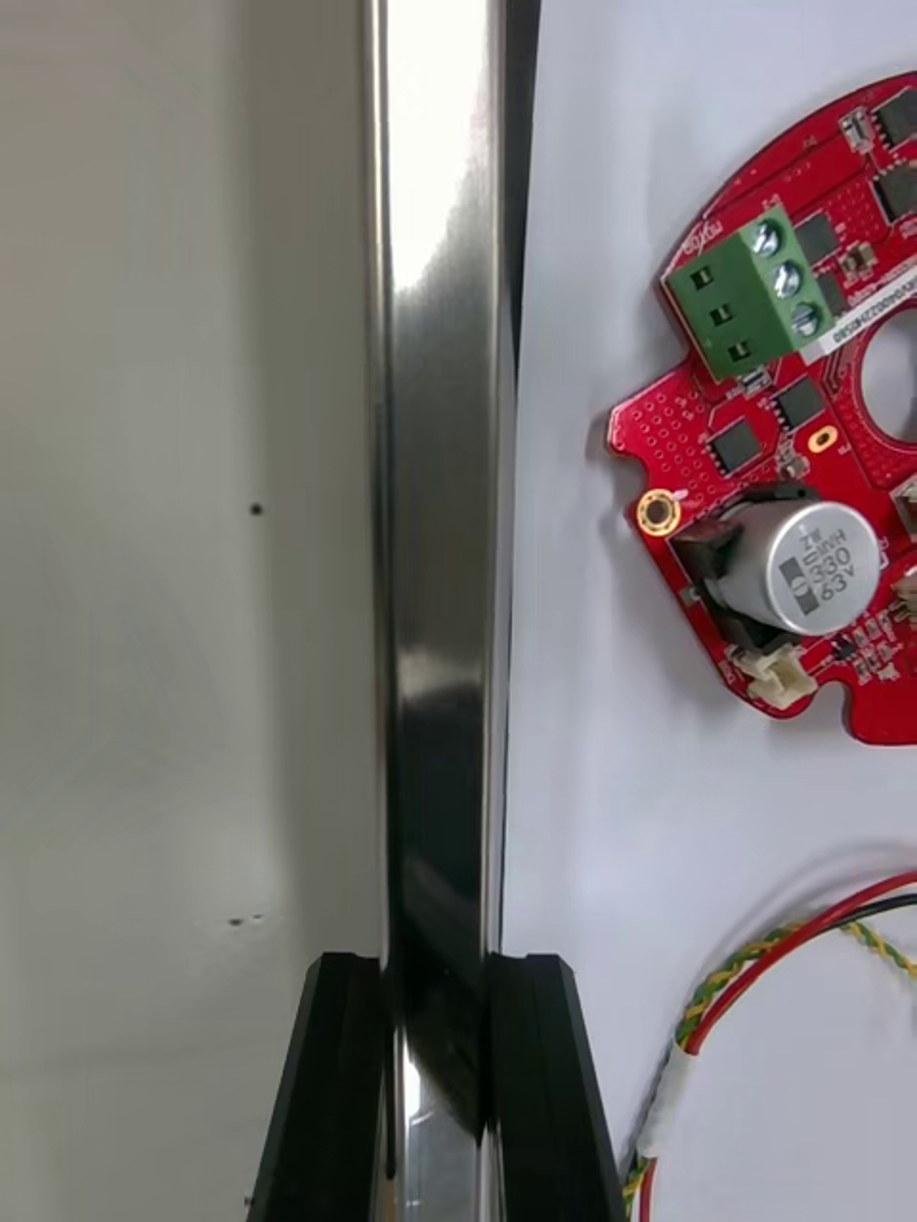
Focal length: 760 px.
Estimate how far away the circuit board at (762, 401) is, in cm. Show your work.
True size ≈ 8.5 cm
Opposite edges: (762, 151), (762, 713)
Apparent size = 713 - 151 = 562 px
Depth = focal length × true size / apparent size = 760 × 8.5 / 562 = 11.5 cm
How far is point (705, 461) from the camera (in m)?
0.114
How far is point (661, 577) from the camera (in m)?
0.118
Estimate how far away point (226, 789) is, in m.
0.113
